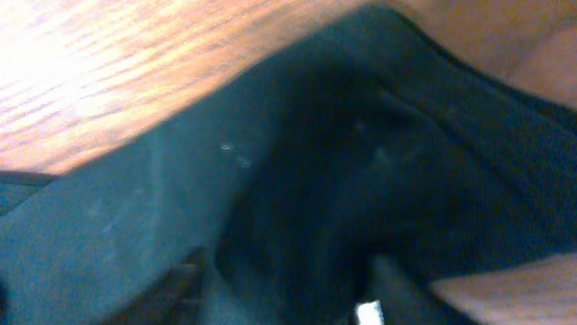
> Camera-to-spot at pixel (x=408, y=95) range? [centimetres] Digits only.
10.6
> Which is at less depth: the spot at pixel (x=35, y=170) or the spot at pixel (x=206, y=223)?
spot at pixel (x=206, y=223)
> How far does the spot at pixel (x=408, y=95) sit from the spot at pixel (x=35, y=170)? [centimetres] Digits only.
20.2
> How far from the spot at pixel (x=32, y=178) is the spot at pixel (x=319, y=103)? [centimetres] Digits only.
17.3
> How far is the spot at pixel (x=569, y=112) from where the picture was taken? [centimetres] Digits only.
9.2
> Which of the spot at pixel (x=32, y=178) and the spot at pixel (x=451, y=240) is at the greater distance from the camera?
spot at pixel (x=32, y=178)
